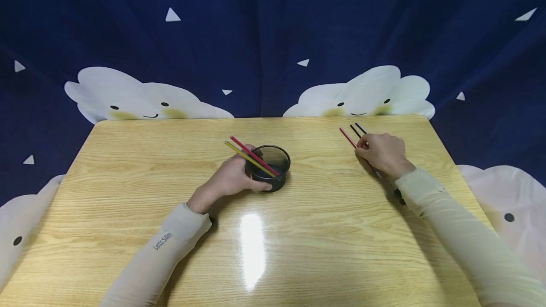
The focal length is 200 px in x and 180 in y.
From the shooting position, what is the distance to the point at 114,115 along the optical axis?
0.590 metres

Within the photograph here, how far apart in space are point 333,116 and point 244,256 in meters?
0.481

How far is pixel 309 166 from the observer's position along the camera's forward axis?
527 millimetres

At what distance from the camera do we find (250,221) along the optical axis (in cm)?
44.7

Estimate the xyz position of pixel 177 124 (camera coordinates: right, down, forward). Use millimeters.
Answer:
(-274, -95, 601)

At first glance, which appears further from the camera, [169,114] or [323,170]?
[169,114]

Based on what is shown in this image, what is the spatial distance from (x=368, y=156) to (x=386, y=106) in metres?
0.224

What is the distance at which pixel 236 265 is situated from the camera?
401 mm

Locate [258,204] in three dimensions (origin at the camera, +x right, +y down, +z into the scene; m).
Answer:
(-0.028, 0.131, 0.469)

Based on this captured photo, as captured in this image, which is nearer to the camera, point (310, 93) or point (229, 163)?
point (229, 163)

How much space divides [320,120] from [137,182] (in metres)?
0.523

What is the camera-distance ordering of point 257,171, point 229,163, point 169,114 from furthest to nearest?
point 169,114
point 257,171
point 229,163

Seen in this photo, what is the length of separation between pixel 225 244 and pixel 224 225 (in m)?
0.044

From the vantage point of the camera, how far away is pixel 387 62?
0.436 m

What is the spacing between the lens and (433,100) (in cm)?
55.9

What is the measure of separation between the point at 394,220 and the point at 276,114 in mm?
418

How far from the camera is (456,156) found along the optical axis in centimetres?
52.9

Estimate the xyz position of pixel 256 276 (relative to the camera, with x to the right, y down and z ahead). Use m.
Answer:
(-0.027, 0.264, 0.395)

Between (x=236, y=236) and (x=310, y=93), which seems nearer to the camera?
(x=236, y=236)

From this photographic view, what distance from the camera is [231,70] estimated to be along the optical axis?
448 mm

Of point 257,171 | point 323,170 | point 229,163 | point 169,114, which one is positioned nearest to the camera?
point 229,163

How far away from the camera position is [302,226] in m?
0.444

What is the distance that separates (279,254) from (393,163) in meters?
0.311
